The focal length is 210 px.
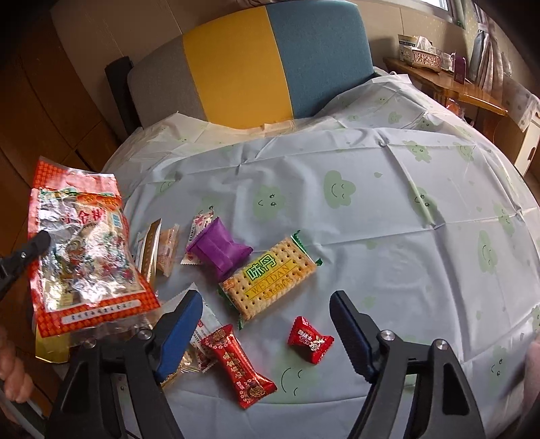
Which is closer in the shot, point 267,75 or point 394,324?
point 394,324

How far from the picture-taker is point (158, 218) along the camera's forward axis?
318mm

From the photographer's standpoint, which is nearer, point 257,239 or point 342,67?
point 257,239

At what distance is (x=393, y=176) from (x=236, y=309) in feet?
0.902

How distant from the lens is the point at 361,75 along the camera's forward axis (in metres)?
0.573

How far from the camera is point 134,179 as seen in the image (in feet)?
1.438

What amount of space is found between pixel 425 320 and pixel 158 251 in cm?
32.2

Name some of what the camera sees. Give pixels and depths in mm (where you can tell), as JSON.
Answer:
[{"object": "red snack bag", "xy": [81, 243]}, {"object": "long red candy", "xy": [241, 366], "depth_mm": 158}, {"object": "purple packet", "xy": [219, 251], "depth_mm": 224}, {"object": "wooden side table", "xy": [442, 81]}, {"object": "small red candy", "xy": [308, 339], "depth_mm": 161}, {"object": "cracker pack", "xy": [270, 278], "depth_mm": 201}]

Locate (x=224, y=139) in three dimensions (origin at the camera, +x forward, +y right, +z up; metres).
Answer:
(0.690, -0.148, 0.350)

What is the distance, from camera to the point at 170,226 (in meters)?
0.299

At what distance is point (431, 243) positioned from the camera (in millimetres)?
188

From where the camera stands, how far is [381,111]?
1.594 feet

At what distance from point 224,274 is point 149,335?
0.161 meters

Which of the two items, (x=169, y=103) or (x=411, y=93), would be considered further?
(x=169, y=103)

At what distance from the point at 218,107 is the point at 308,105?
0.382m

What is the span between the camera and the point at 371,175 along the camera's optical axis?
26.3cm

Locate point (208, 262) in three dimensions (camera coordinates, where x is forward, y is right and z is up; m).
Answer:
(0.227, -0.064, -0.030)

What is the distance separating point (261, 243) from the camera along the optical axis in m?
0.247
